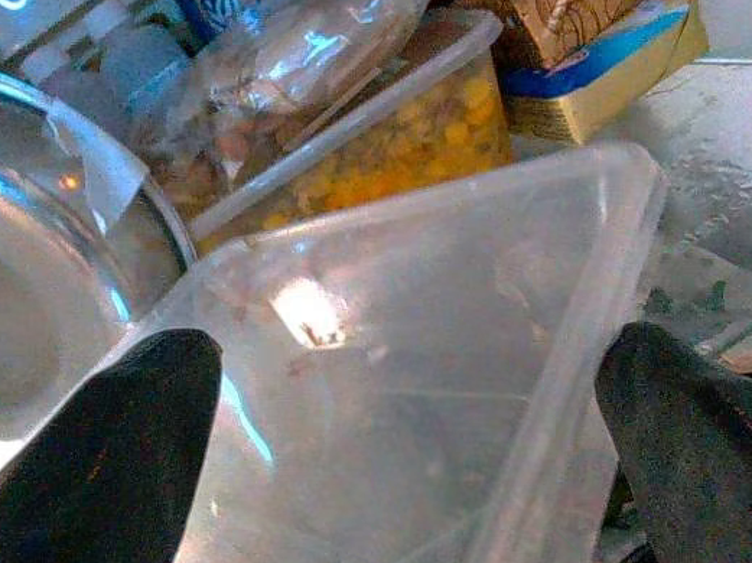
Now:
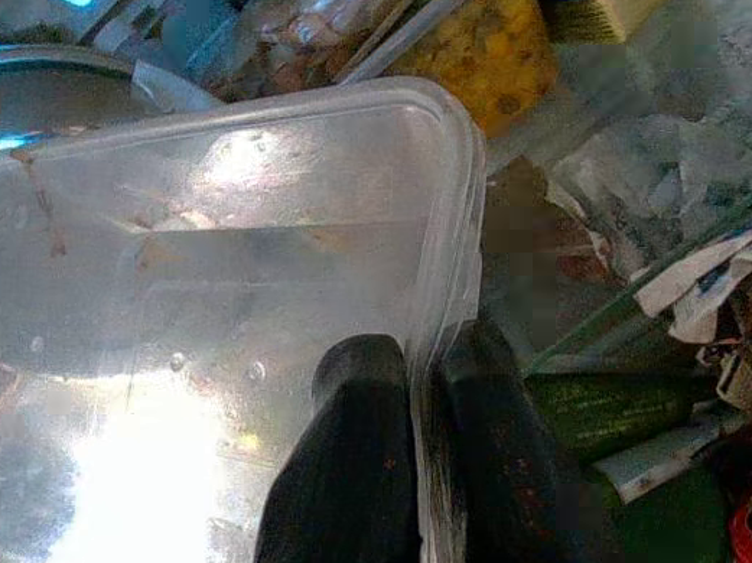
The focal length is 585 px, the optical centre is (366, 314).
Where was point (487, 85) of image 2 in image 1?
[443, 173]
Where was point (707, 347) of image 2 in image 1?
hidden
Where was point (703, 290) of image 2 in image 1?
hidden
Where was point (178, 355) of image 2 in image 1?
hidden
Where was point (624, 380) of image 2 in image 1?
hidden
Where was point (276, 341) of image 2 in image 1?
hidden
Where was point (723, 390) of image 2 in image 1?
hidden
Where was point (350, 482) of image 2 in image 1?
on the gripper
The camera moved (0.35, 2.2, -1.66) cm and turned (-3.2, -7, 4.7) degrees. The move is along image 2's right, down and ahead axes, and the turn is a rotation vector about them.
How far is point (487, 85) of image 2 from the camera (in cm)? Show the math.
Match in image 1: (443, 173)
Lens distortion: small
With the camera's turn undone = (443, 173) rotated by (3.2, 7, -4.7) degrees = (505, 125)
Disparity in y = 125 − 85 = 40 px
Pixels from centre = 125 − 314 = -189 px
Depth = (focal length × move down − pixels from centre × move ahead) ÷ disparity = (585 × 2.2 − (-189) × (-1.66)) ÷ 40 = (1287 − 313.74) ÷ 40 = 973.26 ÷ 40 = 24.3 cm
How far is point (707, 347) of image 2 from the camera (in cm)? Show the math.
Match in image 1: hidden, so can't triangulate
Estimated depth ≈ 24.2 cm
